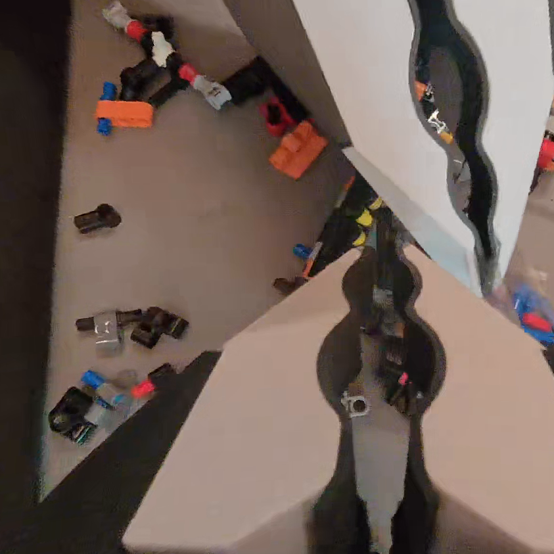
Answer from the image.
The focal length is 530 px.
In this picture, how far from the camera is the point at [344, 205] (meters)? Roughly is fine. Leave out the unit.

0.21

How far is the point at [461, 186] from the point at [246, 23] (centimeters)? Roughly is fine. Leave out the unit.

12

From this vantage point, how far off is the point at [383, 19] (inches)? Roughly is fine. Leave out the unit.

5

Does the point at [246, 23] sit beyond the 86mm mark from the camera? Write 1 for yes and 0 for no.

1

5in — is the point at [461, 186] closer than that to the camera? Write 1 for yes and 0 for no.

0

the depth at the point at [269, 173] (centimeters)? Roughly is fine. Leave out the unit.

24

